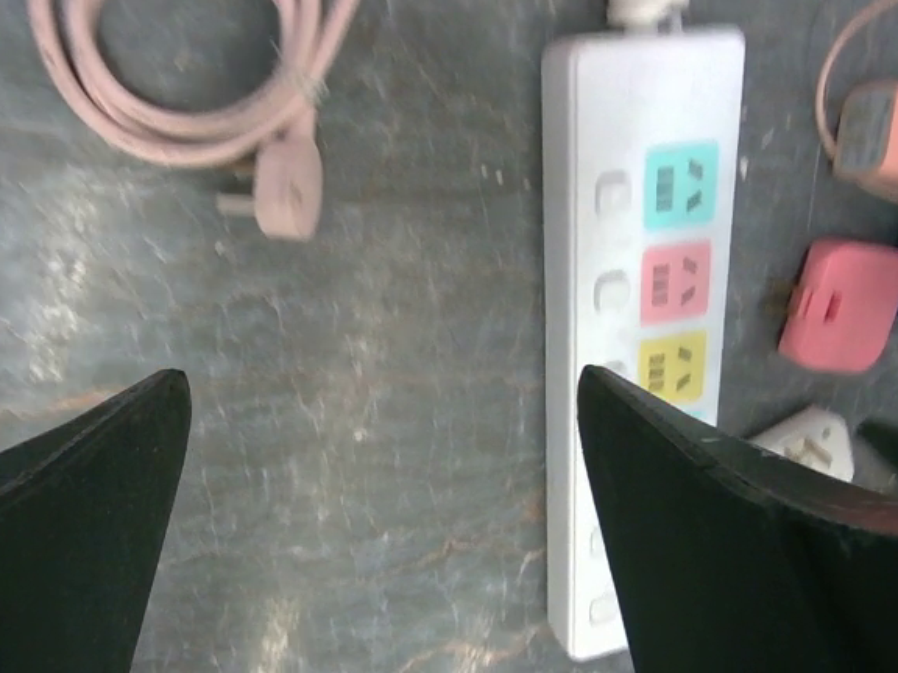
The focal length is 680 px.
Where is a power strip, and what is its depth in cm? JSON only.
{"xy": [643, 89], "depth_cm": 26.3}
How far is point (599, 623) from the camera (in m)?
0.339
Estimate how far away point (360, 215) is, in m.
0.283
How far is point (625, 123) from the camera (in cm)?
26.6
